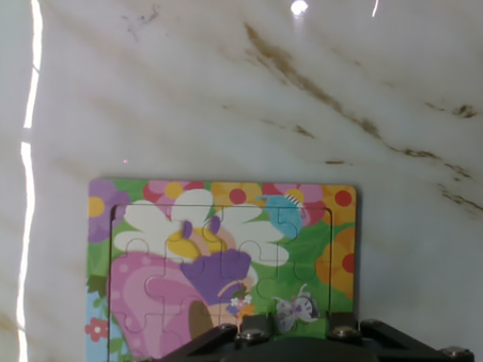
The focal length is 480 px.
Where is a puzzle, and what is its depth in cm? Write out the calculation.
Position in the image: (223, 271)
Edges: (88, 280), (353, 287)
Size in the image = √((353 − 88)² + (287 − 280)²) = 265 px
Real size ≈ 14.7 cm
Distance = focal length × real size ÷ size in the image = 480 × 14.7 ÷ 265 = 26.6 cm
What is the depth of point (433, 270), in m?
0.269
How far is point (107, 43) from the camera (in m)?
0.272
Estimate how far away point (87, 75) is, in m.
0.272
